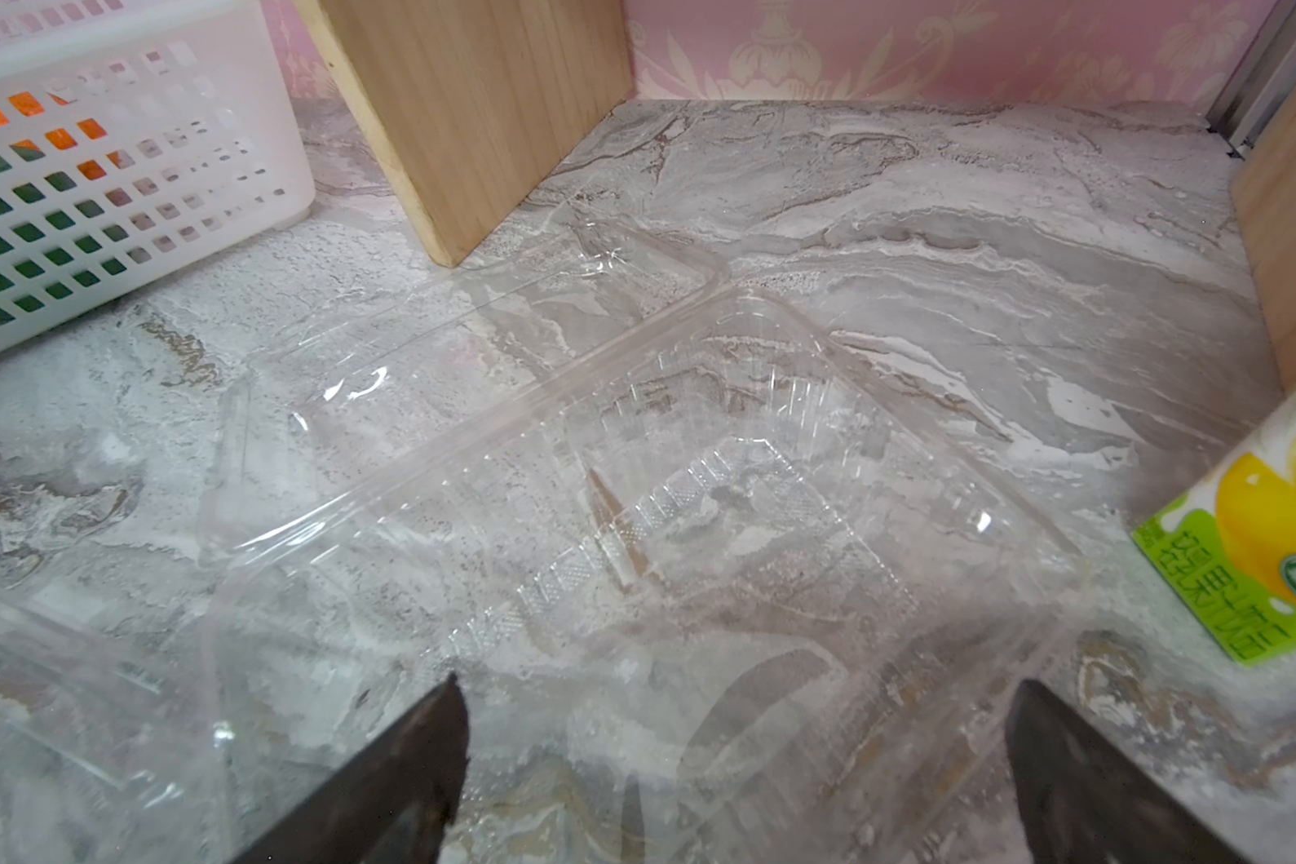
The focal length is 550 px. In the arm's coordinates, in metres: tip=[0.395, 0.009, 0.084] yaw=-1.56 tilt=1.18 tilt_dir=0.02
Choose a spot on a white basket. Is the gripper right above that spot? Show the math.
White basket: pixel (121, 147)
Going straight down, the gripper lands at: (737, 787)
Error right in the image ≈ -0.258 m
Error up in the image ≈ 0.201 m
Image right, in the arm's axes = (cos(yaw), sin(yaw)) = (cos(-1.56), sin(-1.56)) = (0.011, -1.000)
Image up, in the arm's axes = (-sin(yaw), cos(yaw)) = (1.000, 0.011)
Move = error right * image right + error up * image up = -0.258 * (0.011, -1.000) + 0.201 * (1.000, 0.011) = (0.198, 0.260) m
Goal = tip + move = (0.395, 0.009) + (0.198, 0.260) = (0.593, 0.269) m
Length of the move = sqrt(0.198^2 + 0.260^2) = 0.327 m
Lined up (within 0.02 m)? 0.327 >= 0.02, so no
